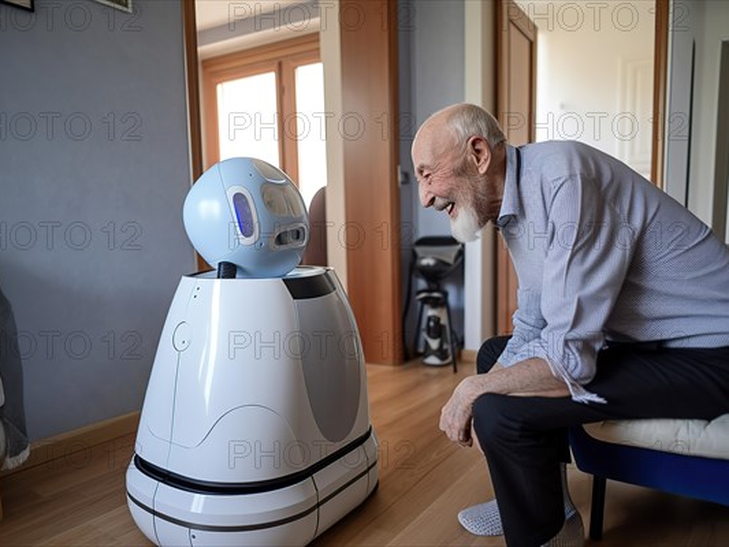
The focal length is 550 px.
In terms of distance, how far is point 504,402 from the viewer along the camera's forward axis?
3.60 ft

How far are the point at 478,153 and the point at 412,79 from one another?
2.09m

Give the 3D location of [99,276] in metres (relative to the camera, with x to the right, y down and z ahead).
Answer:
(-0.94, 0.01, 1.96)

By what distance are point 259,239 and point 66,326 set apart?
0.98m

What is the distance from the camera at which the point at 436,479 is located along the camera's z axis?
1.69 m

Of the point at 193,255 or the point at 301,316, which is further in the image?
the point at 193,255

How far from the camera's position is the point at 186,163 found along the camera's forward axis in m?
2.21

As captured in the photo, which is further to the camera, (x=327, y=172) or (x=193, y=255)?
(x=327, y=172)

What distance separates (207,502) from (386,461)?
75 cm

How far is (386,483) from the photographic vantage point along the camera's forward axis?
1670 millimetres

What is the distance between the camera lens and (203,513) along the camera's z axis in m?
1.22

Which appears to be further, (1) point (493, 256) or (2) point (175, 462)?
(1) point (493, 256)

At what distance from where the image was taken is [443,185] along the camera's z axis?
1.24 m

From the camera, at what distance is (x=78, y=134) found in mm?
1884

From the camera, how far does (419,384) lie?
8.82ft

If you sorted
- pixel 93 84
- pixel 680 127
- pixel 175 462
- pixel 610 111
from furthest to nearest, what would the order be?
pixel 610 111 > pixel 680 127 > pixel 93 84 > pixel 175 462

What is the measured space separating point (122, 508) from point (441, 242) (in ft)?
6.58

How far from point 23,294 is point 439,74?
90.2 inches

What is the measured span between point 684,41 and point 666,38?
11.6 inches

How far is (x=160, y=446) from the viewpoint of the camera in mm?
1314

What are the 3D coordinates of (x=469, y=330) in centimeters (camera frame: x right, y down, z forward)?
(58, 31, 307)

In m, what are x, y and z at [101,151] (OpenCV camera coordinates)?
(-0.93, -0.43, 1.95)

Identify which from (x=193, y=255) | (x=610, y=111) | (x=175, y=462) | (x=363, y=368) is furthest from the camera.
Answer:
(x=610, y=111)
